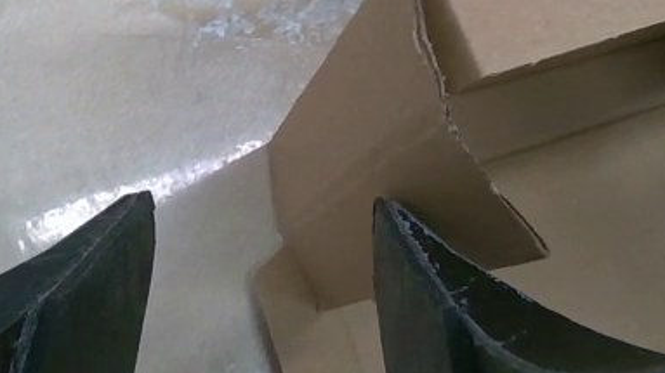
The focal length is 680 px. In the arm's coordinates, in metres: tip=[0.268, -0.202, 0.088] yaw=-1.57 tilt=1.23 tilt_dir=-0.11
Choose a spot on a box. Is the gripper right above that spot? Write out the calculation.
Box: at (645, 245)
Going straight down, the gripper lands at: (195, 262)
Error right in the image: about 0.184 m
Error up in the image: about 0.015 m
Image right, in the arm's axes = (cos(yaw), sin(yaw)) = (cos(-1.57), sin(-1.57)) = (0.001, -1.000)
Image up, in the arm's axes = (-sin(yaw), cos(yaw)) = (1.000, 0.001)
Move = error right * image right + error up * image up = 0.184 * (0.001, -1.000) + 0.015 * (1.000, 0.001) = (0.015, -0.184) m
Goal = tip + move = (0.268, -0.202) + (0.015, -0.184) = (0.283, -0.386) m
Distance to move = sqrt(0.015^2 + (-0.184)^2) = 0.185 m
Lined up (within 0.02 m)? 0.185 >= 0.02, so no
